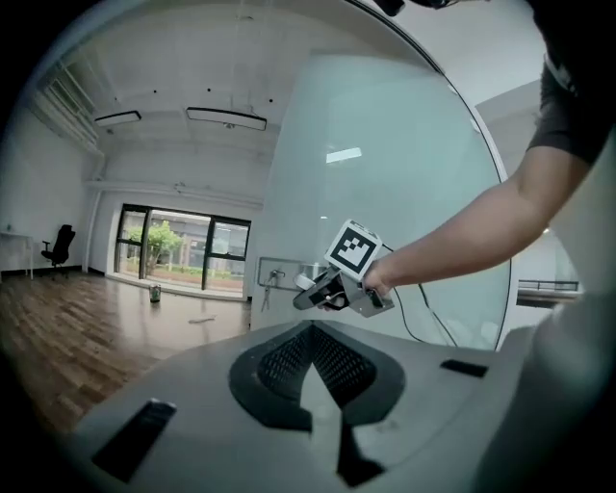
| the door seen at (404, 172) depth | 0.79 m |
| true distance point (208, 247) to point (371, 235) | 3.67 m |
